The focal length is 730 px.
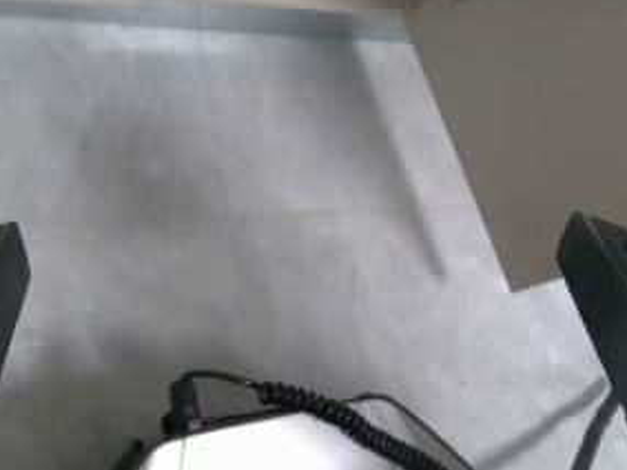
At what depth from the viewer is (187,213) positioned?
0.90 meters

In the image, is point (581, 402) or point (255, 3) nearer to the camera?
point (255, 3)

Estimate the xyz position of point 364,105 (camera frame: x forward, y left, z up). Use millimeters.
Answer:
(1075, -69, 185)

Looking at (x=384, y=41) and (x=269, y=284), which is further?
(x=384, y=41)

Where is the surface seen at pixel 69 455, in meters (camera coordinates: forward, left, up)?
(0.750, 0.267, -0.241)

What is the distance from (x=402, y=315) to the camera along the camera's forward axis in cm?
100.8

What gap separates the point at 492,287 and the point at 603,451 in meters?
0.30

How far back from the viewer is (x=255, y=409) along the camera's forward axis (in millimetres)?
633

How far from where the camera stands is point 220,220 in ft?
3.01

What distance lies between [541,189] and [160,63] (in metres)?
0.49

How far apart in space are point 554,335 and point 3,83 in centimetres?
86.0

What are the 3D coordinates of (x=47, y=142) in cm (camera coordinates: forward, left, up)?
(83.2, 31.6, 10.8)

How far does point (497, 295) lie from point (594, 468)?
0.29 metres

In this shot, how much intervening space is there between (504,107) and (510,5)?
0.11 metres

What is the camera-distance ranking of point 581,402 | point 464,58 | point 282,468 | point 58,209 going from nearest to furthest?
point 282,468 < point 58,209 < point 464,58 < point 581,402

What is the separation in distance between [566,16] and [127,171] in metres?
0.52

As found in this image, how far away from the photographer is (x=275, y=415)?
0.62 metres

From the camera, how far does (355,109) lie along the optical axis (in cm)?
106.6

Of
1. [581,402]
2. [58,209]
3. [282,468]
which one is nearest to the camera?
[282,468]

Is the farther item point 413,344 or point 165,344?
point 413,344

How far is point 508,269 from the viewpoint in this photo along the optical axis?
0.96m

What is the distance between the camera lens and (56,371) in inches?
30.21

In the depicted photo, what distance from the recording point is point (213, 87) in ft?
3.16
